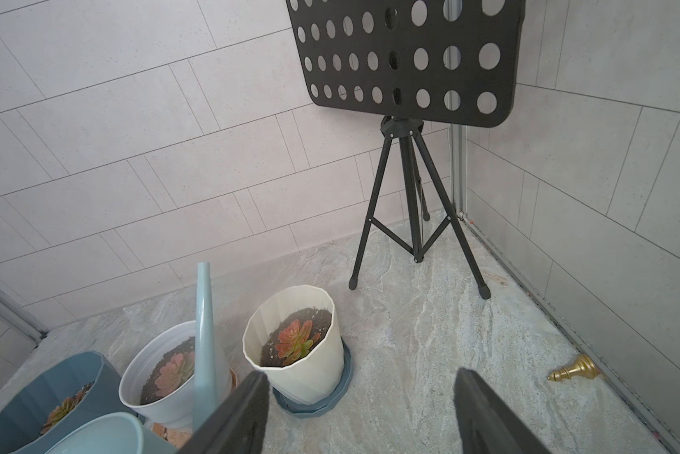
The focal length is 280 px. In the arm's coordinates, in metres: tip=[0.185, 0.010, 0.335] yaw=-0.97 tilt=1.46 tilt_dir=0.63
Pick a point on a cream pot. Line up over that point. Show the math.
Cream pot: pixel (296, 343)
Where the gripper would land: below the image
Gap right in the image ≈ -0.162 m
Gap up in the image ≈ 0.211 m
Image right, in the arm's axes = (cos(yaw), sin(yaw)) = (cos(-0.97), sin(-0.97)) = (0.565, -0.825)
Image up, in the arm's axes = (-sin(yaw), cos(yaw)) = (0.825, 0.565)
Move = gap right × image right + gap up × image up = -0.162 × (0.565, -0.825) + 0.211 × (0.825, 0.565) = (0.083, 0.253) m
New position = tip + move = (0.185, 0.010) + (0.083, 0.253) = (0.268, 0.263) m
Distance to move = √(0.083² + 0.253²) = 0.266 m
Lined up before the move (within 0.02 m)? 0.266 ≥ 0.02, so no
